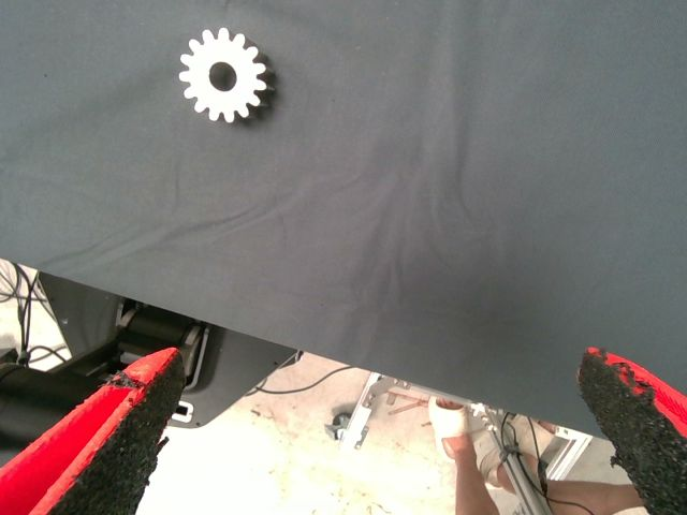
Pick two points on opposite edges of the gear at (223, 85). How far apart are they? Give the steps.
Actual span ≈ 5.2 cm
Edges: (220, 29), (225, 120)
Apparent span = sqrt((225 - 220)^2 + (120 - 29)^2) = 91 px
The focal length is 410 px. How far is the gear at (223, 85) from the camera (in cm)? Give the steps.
Distance = focal length * actual span / apparent span = 410 * 5.2 / 91 = 23.4 cm
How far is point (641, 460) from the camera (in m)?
0.079
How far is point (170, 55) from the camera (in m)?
0.262
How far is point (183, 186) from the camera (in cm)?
28.4
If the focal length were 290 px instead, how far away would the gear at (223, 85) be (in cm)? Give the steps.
Distance = focal length * actual span / apparent span = 290 * 5.2 / 91 = 16.6 cm
